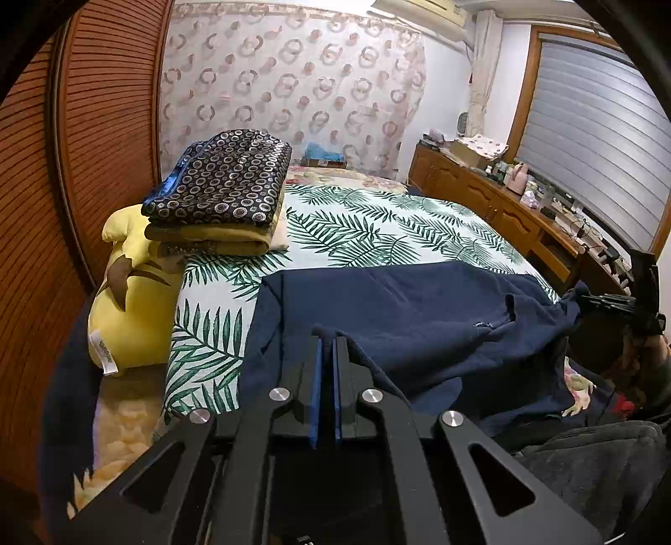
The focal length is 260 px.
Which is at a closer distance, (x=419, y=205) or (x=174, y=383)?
(x=174, y=383)

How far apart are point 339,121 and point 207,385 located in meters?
2.24

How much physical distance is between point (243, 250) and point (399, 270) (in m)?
0.19

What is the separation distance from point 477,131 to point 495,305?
7.379ft

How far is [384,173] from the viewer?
88.11 inches

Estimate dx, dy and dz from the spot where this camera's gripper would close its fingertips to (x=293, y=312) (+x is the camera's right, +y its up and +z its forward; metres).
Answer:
(-0.031, 0.008, 0.099)

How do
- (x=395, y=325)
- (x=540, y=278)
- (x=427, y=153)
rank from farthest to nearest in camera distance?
(x=427, y=153)
(x=540, y=278)
(x=395, y=325)

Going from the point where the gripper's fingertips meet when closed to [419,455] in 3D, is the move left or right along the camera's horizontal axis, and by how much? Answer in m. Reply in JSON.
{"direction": "right", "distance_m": 0.022}

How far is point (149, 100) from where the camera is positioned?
28.60 inches

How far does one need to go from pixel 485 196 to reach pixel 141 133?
2.00 m

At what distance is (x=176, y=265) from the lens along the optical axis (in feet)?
1.01

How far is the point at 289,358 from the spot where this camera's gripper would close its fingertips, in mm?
75

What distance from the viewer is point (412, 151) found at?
84.76 inches

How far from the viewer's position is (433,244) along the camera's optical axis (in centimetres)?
41.6

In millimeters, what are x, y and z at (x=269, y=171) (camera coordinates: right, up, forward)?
(-87, 163, 349)

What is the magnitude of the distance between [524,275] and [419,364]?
1.140 ft

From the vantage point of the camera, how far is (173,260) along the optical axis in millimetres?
301

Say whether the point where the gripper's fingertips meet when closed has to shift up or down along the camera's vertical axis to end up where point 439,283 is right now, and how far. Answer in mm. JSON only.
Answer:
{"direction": "up", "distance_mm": 33}

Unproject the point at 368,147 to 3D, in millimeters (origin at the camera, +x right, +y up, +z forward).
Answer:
(350, 1195, 2054)

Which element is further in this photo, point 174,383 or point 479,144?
point 479,144

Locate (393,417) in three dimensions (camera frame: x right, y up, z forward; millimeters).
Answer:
(18, -38, 64)

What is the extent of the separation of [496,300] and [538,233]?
50.33 inches

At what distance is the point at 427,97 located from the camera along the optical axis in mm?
1786

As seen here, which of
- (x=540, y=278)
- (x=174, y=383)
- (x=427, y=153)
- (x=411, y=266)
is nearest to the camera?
(x=174, y=383)

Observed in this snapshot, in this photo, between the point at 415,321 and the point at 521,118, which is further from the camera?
the point at 521,118

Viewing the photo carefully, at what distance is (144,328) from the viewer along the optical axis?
0.30 meters

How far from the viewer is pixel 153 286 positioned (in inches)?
13.26
